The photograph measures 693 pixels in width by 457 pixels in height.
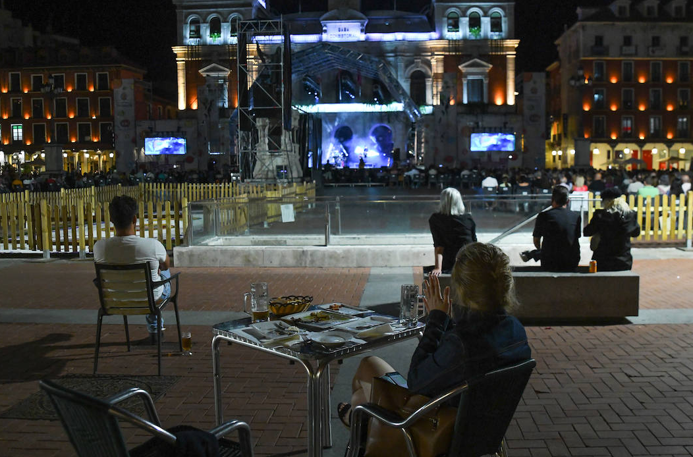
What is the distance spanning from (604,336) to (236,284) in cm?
509

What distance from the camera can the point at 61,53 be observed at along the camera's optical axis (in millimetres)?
59911

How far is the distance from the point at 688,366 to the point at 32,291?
26.5 feet

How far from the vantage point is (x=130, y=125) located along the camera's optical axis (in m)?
53.1

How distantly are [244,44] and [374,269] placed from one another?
15.5m

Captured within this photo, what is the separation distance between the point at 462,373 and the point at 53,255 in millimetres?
11506

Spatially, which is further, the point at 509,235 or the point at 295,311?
the point at 509,235

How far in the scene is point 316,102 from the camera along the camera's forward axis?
53724mm

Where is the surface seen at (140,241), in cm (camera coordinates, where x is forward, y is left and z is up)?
(595, 181, -12)

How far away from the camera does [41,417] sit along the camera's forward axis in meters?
4.69

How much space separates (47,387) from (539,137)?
51.3 meters

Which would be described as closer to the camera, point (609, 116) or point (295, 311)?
point (295, 311)

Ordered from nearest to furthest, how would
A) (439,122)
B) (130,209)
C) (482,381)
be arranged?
(482,381)
(130,209)
(439,122)

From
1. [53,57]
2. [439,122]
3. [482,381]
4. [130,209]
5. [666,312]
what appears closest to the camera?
[482,381]

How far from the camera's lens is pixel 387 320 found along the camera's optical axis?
12.7 feet

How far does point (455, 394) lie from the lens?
2659 millimetres

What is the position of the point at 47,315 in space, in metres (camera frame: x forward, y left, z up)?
(7.74, 3.39, -0.98)

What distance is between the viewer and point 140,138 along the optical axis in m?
52.8

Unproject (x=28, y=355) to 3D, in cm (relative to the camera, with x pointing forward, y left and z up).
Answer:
(620, 287, -115)

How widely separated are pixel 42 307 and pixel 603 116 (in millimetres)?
52848

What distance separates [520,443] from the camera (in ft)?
13.4

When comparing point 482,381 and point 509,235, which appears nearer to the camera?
point 482,381

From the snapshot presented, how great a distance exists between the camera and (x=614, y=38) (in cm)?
5317
